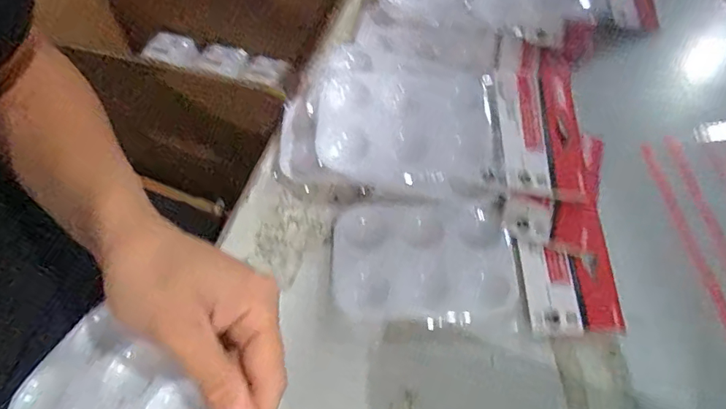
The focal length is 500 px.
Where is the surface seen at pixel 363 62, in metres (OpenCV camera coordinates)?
(0.001, -0.115, 0.405)

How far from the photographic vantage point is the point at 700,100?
67.6cm

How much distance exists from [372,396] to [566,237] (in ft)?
0.558

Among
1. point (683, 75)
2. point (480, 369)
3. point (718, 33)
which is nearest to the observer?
point (480, 369)

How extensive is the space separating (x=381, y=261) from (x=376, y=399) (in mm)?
89

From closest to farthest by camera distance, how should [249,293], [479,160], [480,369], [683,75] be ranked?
[249,293] < [480,369] < [479,160] < [683,75]

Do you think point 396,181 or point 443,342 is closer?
point 443,342

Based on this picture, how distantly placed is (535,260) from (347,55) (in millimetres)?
218

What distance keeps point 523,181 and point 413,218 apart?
0.270 ft

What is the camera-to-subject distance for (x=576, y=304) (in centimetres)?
32.9

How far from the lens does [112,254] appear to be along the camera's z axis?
226 mm

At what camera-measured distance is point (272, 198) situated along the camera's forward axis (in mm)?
386

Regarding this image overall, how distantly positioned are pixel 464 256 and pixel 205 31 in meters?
0.604

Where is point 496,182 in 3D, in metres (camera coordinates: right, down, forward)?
(0.095, -0.016, 0.353)

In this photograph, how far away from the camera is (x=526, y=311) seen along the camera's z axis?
327 mm

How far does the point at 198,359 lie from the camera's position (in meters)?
0.213

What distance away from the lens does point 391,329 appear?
0.324m

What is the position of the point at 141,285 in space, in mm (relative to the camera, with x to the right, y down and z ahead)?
(-95, 35, 215)

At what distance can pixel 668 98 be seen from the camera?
2.295 feet

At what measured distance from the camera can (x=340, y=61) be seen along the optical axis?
404 mm

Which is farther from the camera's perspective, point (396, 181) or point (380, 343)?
point (396, 181)

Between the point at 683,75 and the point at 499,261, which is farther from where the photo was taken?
the point at 683,75

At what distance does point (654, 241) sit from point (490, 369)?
18.4 centimetres
